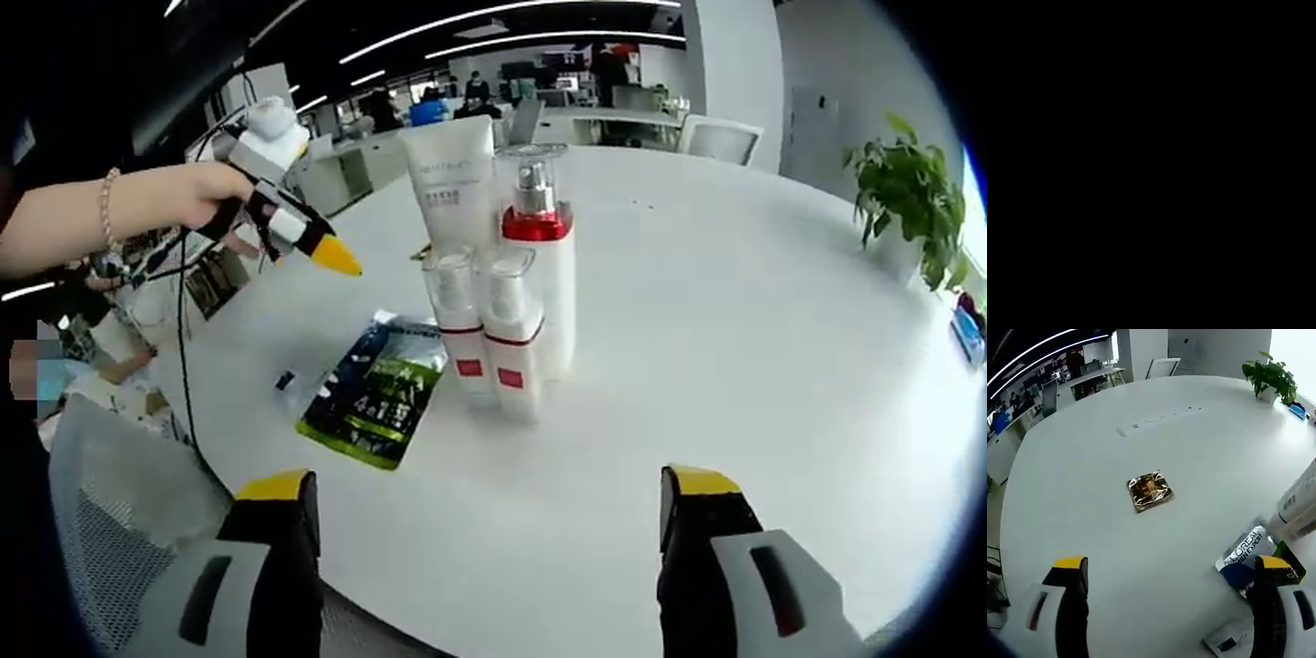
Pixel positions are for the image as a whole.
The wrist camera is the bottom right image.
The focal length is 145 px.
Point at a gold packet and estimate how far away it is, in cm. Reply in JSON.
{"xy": [1150, 491], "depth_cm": 23.3}
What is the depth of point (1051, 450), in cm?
31.6
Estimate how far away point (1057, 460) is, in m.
0.289
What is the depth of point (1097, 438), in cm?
32.5
